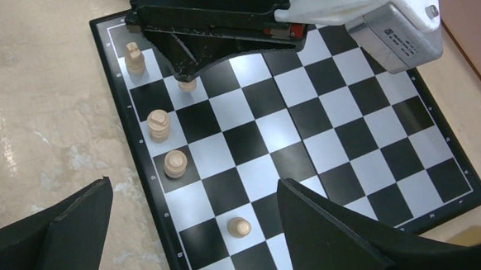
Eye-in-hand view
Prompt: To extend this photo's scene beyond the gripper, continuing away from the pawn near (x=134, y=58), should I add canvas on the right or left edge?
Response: Right

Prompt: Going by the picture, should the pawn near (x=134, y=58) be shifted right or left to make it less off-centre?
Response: Right

